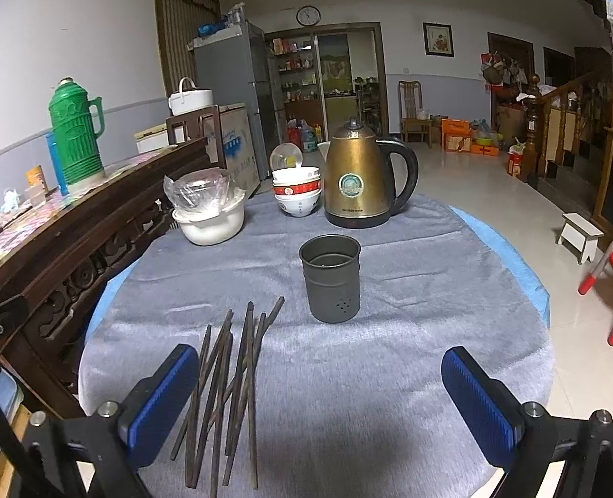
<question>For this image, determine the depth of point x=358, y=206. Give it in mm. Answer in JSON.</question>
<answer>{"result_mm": 612}</answer>
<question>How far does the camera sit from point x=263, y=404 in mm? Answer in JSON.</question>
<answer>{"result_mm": 303}</answer>
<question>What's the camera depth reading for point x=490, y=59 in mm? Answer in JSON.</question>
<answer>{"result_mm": 3321}</answer>
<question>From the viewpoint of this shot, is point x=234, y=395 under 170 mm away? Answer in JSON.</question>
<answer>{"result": false}</answer>
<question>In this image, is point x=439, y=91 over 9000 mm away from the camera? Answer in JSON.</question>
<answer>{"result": false}</answer>
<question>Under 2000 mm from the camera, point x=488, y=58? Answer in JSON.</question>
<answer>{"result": false}</answer>
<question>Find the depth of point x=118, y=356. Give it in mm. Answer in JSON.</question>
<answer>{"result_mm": 382}</answer>
